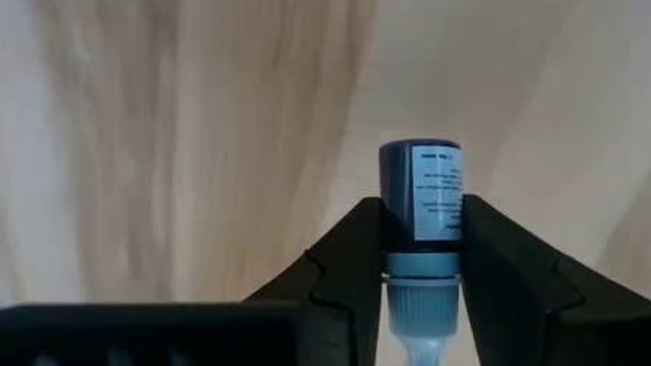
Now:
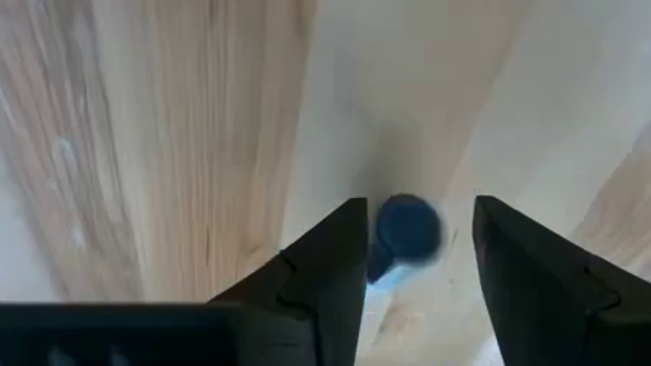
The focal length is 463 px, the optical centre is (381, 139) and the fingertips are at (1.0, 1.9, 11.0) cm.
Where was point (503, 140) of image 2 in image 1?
[523, 171]
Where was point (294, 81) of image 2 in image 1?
[341, 108]
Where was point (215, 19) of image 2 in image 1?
[279, 59]
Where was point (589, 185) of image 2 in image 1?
[601, 226]
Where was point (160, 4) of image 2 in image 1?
[234, 46]
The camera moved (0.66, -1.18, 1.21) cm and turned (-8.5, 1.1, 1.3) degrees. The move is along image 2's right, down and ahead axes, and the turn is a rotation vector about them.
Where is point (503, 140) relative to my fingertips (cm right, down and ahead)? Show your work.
In image 1: (523, 171)
Lens distortion: small
Corrected for the turn = (523, 171) rotated by (8.5, -1.1, -1.3) degrees = (513, 99)
Parallax in y = 99 - 140 = -41 px
Pixels from centre = 99 - 139 = -40 px
Depth = (focal length · move down - pixels from centre · move ahead) / parallax = (463 · (-1.18) - (-40) · 1.21) / (-41) = (-546.34 - (-48.4)) / (-41) = -497.94 / (-41) = 12.1 cm
Right of the camera = (x - centre x) · depth / focal length = (503 - 381) · 12.1 / 463 = 3.2 cm
Down from the camera = (y - centre y) · depth / focal length = (140 - 139) · 12.1 / 463 = 0.0 cm
Offset = (right, down, depth) - fingertips = (3.2, 0.0, 12.1) - (1.0, 1.9, 11.0) = (2.2, -1.9, 1.1) cm
Between the fingers? no
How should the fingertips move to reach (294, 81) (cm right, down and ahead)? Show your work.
In image 1: (341, 108)
Lens distortion: small
Corrected for the turn = (341, 108) rotated by (8.5, -1.1, -1.3) degrees = (330, 39)
Parallax in y = 39 - 81 = -42 px
Pixels from centre = 39 - 139 = -100 px
Depth = (focal length · move down - pixels from centre · move ahead) / parallax = (463 · (-1.18) - (-100) · 1.21) / (-42) = (-546.34 - (-121)) / (-42) = -425.34 / (-42) = 10.1 cm
Right of the camera = (x - centre x) · depth / focal length = (294 - 381) · 10.1 / 463 = -1.9 cm
Down from the camera = (y - centre y) · depth / focal length = (81 - 139) · 10.1 / 463 = -1.3 cm
Offset = (right, down, depth) - fingertips = (-1.9, -1.3, 10.1) - (1.0, 1.9, 11.0) = (-2.9, -3.2, -0.9) cm
Between the fingers? no
